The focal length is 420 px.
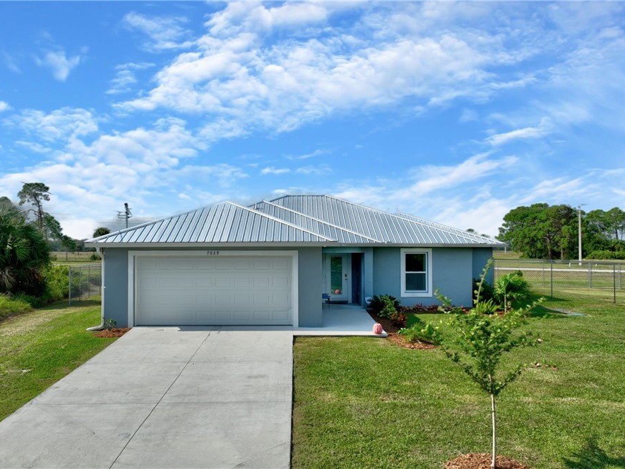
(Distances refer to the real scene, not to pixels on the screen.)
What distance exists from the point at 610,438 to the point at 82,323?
41.6 ft

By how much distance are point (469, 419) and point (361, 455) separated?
6.10 ft

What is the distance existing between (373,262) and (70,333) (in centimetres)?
988

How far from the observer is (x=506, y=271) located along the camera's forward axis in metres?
28.5

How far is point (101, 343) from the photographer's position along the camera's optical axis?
9953 mm

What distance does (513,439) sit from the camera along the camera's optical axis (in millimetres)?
5359

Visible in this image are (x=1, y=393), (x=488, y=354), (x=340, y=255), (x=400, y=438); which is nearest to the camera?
(x=488, y=354)

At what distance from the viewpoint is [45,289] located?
17.8 meters

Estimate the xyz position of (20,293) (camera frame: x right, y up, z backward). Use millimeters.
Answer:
(-12003, -2426, -16682)

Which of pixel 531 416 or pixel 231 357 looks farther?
pixel 231 357

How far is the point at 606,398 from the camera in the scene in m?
6.88

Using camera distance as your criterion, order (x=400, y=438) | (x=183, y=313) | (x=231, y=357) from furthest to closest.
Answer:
(x=183, y=313)
(x=231, y=357)
(x=400, y=438)

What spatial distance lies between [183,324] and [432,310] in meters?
8.50

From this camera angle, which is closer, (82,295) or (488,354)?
(488,354)

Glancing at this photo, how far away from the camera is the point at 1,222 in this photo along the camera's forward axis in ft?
55.9

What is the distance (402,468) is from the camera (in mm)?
4641

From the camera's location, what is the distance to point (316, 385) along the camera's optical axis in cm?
724

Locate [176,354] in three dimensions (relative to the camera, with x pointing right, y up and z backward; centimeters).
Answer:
(-294, -261, -900)

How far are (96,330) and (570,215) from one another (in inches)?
2184

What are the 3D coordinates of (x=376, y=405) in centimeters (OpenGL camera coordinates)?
(94, -254, -634)

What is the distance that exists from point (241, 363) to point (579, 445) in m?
5.62

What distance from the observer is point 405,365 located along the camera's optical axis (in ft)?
27.5
